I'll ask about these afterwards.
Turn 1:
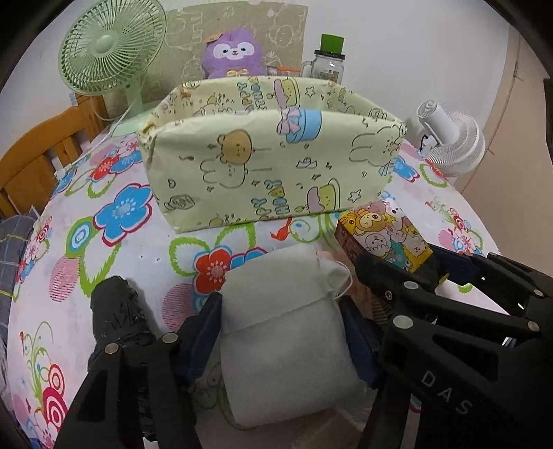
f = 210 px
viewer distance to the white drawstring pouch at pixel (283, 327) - 9.1 cm.
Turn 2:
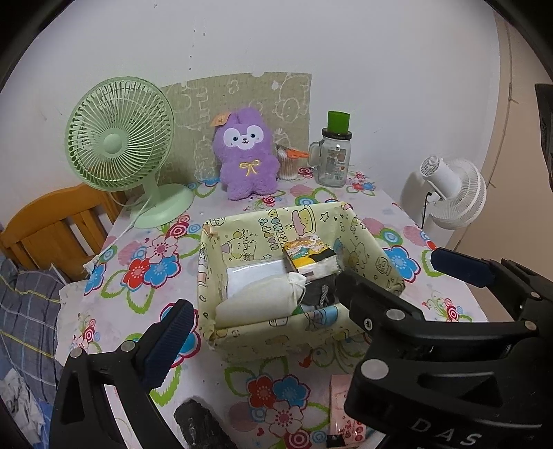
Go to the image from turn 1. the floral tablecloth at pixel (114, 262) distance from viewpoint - 15.0 cm.
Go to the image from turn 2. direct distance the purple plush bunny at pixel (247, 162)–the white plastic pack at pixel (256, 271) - 25.1 cm.
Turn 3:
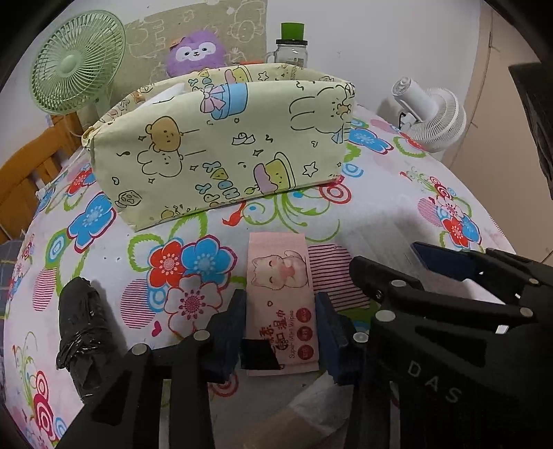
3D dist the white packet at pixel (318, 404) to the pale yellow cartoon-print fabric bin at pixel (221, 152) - 15.5 cm.
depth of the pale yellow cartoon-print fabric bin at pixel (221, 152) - 12.7 cm.
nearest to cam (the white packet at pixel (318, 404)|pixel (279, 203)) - The white packet at pixel (318, 404).
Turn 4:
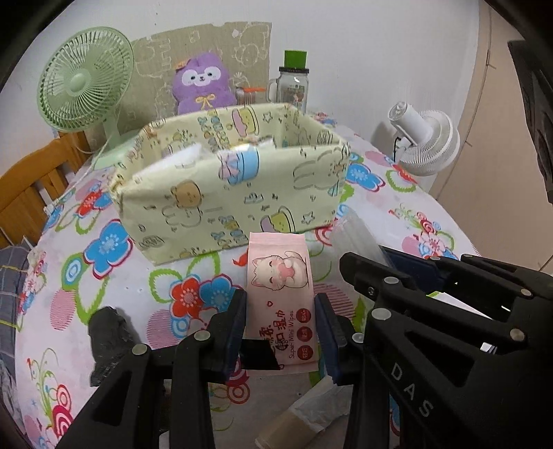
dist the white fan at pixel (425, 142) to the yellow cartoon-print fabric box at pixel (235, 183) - 74.2 cm.
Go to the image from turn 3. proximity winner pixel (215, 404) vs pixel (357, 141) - Pixel (215, 404).
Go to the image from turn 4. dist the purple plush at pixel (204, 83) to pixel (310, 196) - 40.1 cm.
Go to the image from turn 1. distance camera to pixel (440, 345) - 4.5 cm.
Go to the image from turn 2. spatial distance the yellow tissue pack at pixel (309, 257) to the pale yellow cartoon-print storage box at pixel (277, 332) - 10.9 cm.
